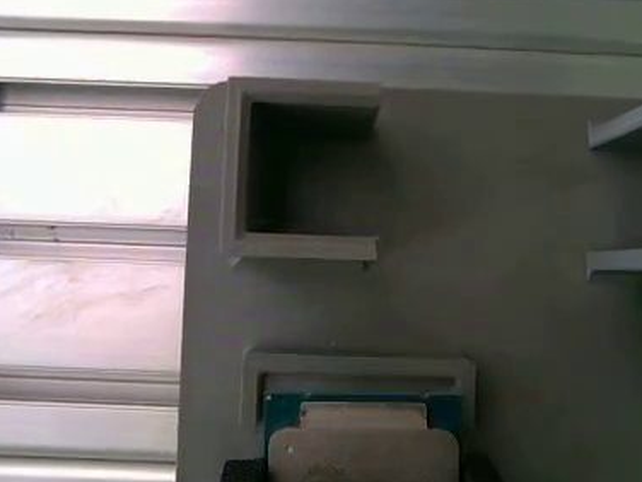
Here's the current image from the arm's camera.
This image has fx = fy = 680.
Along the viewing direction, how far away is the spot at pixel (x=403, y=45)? 19 cm
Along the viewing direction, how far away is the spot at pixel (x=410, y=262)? 18 cm
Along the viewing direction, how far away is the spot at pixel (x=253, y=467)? 15 cm
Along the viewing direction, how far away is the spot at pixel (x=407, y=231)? 18 cm
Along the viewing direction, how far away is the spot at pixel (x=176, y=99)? 19 cm
